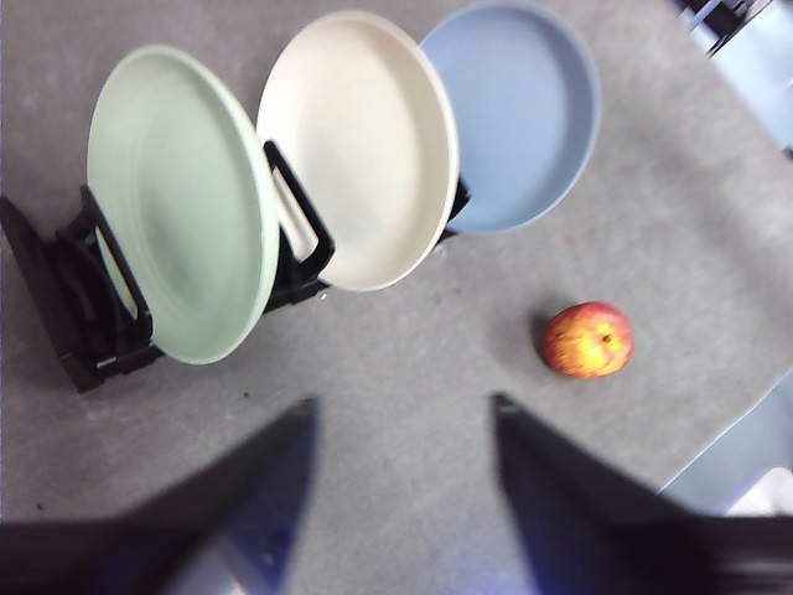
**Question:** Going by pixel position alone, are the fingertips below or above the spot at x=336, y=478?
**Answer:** Above.

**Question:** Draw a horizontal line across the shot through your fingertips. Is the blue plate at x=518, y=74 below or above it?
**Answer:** Above.

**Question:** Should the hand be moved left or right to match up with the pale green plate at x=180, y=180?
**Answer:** Left.

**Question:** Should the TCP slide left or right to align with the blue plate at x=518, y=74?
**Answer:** Right.

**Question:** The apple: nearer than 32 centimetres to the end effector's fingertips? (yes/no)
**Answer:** No.

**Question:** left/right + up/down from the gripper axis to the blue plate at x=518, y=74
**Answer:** Right 10.1 centimetres; up 8.2 centimetres.

